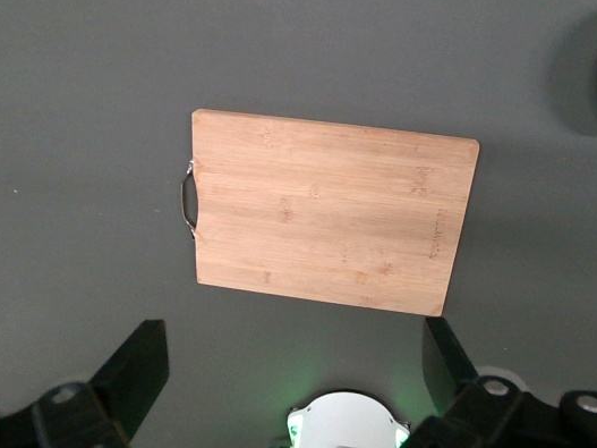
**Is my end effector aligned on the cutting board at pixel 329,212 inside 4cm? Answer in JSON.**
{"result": true}

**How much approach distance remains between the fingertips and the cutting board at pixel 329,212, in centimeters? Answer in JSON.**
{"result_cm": 37.2}

